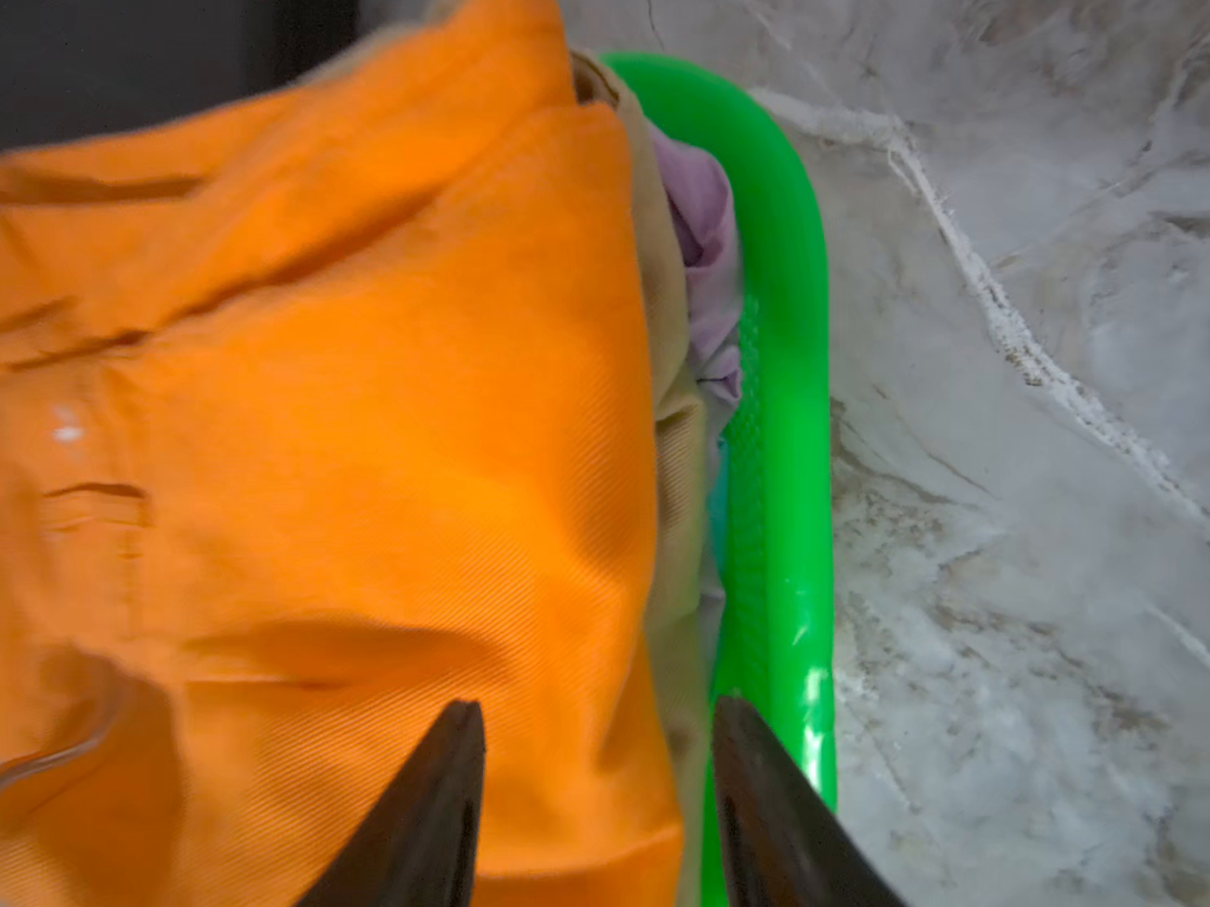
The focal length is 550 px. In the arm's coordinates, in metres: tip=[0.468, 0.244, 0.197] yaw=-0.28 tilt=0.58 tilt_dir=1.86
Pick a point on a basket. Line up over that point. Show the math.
Basket: at (778, 535)
Spot straight below the gripper: (698, 583)
Offset right in the picture ≈ 0.026 m
Offset up in the picture ≈ 0.020 m
Picture right, in the arm's axes = (cos(yaw), sin(yaw)) = (cos(-0.28), sin(-0.28)) = (0.961, -0.276)
Picture up, in the arm's axes = (-sin(yaw), cos(yaw)) = (0.276, 0.961)
Move = offset right × picture right + offset up × picture up = 0.026 × (0.961, -0.276) + 0.020 × (0.276, 0.961) = (0.031, 0.012) m
Target = tip + move = (0.468, 0.244) + (0.031, 0.012) = (0.499, 0.256) m
Length of the move = √(0.031² + 0.012²) = 0.033 m
Lined up already (within 0.02 m)? 0.033 ≥ 0.02, so no
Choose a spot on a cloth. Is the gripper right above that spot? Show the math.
Cloth: at (240, 552)
Spot straight below the gripper: (698, 583)
Offset right in the picture ≈ -0.126 m
Offset up in the picture ≈ 0.013 m
Picture right, in the arm's axes = (cos(yaw), sin(yaw)) = (cos(-0.28), sin(-0.28)) = (0.961, -0.276)
Picture up, in the arm's axes = (-sin(yaw), cos(yaw)) = (0.276, 0.961)
Move = offset right × picture right + offset up × picture up = -0.126 × (0.961, -0.276) + 0.013 × (0.276, 0.961) = (-0.117, 0.047) m
Target = tip + move = (0.468, 0.244) + (-0.117, 0.047) = (0.351, 0.291) m
Length of the move = √((-0.117)² + 0.047²) = 0.126 m
Lined up (within 0.02 m)? 0.126 ≥ 0.02, so no
